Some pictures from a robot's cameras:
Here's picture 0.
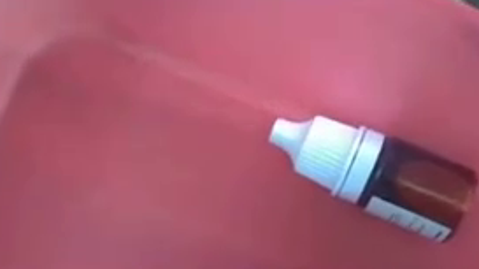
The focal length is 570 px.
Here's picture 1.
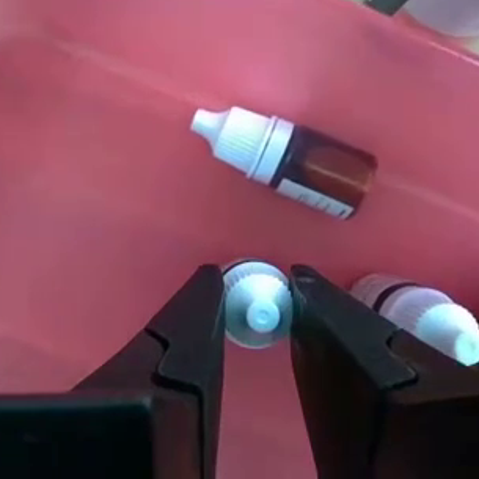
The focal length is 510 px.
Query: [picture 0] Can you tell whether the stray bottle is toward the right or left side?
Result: Right
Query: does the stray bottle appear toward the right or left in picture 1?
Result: Right
